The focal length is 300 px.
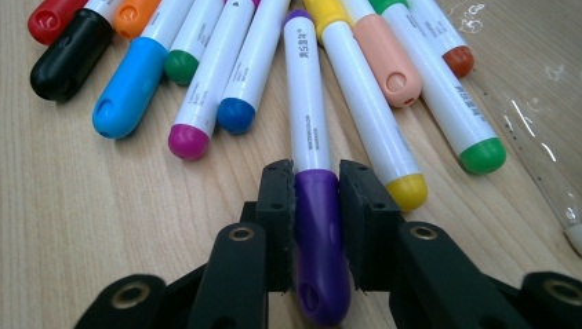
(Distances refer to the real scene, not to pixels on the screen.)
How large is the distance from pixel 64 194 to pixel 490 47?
0.209 metres

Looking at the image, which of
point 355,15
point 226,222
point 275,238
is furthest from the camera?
point 355,15

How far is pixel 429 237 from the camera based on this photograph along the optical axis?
0.064 meters

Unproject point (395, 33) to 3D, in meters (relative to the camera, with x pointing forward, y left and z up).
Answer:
(0.138, -0.048, 0.061)

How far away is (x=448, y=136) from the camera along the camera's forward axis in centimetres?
12.1

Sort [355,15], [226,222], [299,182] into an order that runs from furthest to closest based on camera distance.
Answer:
[355,15] → [226,222] → [299,182]

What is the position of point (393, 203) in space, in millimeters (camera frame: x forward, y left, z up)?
(69, -24, -9)

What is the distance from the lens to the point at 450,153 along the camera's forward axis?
0.126 metres

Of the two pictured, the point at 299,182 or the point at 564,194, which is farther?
the point at 564,194

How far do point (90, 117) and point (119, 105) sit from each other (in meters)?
0.027

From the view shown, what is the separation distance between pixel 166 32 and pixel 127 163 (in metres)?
0.063

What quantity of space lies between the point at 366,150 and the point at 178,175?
0.254 ft

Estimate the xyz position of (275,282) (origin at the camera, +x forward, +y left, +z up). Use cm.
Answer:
(7.2, 0.4, -2.8)

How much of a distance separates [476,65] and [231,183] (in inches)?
5.19

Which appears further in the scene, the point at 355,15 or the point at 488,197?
the point at 355,15

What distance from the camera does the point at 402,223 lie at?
0.069 metres

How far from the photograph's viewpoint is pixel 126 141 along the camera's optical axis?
0.419 feet

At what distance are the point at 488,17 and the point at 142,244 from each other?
20.5 cm

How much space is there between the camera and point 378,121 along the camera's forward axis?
11.8cm

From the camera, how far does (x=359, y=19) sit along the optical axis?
0.140 metres

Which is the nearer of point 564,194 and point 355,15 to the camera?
point 564,194

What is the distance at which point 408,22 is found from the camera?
0.452 ft

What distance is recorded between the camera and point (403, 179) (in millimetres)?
108
